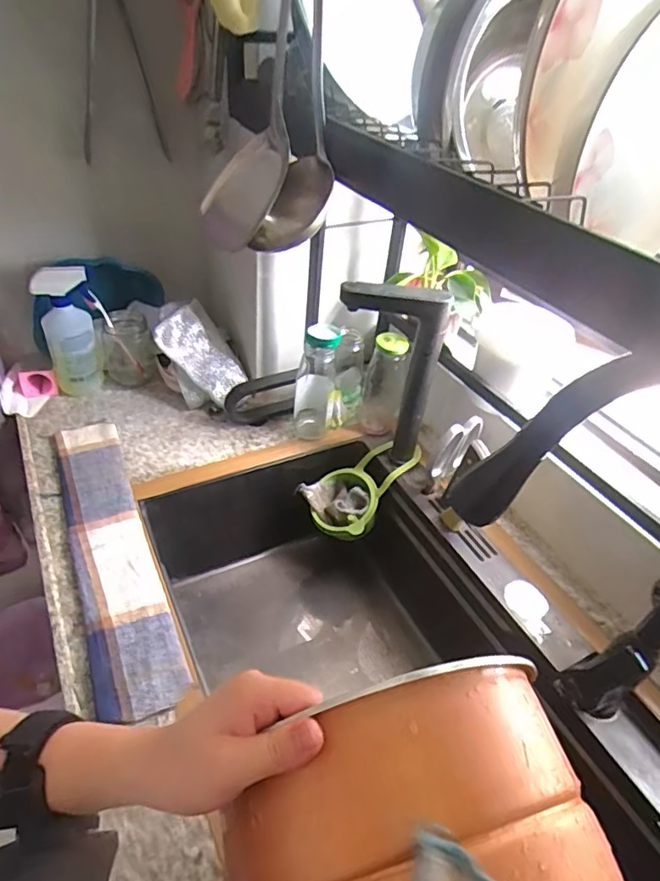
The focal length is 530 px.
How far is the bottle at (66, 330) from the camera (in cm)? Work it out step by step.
Endpoints: (54, 266), (80, 395)
Physical size ≈ 20.6 cm
Size in pixels = √((80 − 54)² + (395 − 266)²) = 132 px
Distance from the camera = focal length × physical size / size in pixels = 530 × 20.6 / 132 = 82.7 cm
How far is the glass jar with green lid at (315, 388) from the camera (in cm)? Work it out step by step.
Endpoints: (315, 324), (317, 439)
Physical size ≈ 17.8 cm
Size in pixels = √((317 − 315)² + (439 − 324)²) = 115 px
Distance from the camera = focal length × physical size / size in pixels = 530 × 17.8 / 115 = 82.0 cm
